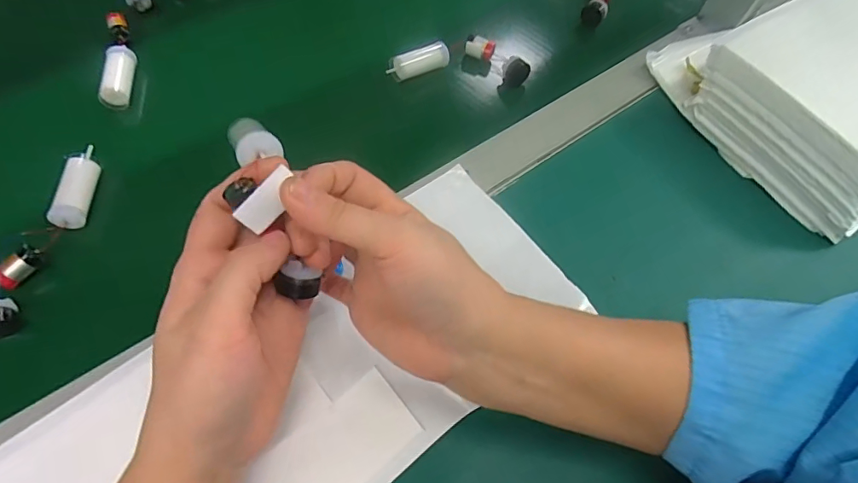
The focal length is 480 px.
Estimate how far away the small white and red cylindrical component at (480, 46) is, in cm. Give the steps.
Edge pixels: (465, 43), (494, 52)
Actual size ≈ 2.8 cm
Size in the image = sqrt((494 - 465)^2 + (52 - 43)^2) = 30 px
Distance = focal length * actual size / size in the image = 480 * 2.8 / 30 = 44.8 cm
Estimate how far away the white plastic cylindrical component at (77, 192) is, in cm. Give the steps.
Edge pixels: (91, 144), (62, 229)
Actual size ≈ 6.3 cm
Size in the image = sqrt((91 - 62)^2 + (229 - 144)^2) = 90 px
Distance = focal length * actual size / size in the image = 480 * 6.3 / 90 = 33.6 cm
